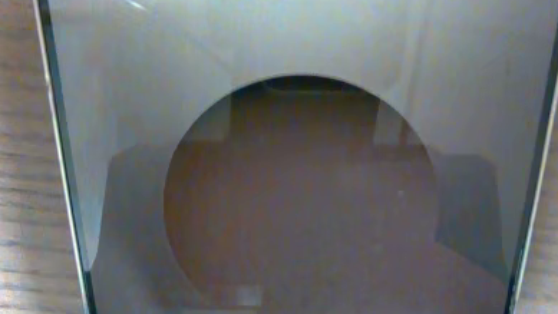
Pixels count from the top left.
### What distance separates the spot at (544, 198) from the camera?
Maybe 3.3 inches.

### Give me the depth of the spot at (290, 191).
The depth is 3.2 inches.

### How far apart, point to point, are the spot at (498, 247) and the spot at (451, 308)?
It's about 0.6 inches.

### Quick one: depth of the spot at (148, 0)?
Looks like 2.9 inches.

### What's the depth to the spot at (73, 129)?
The camera is 3.1 inches from the spot at (73, 129).

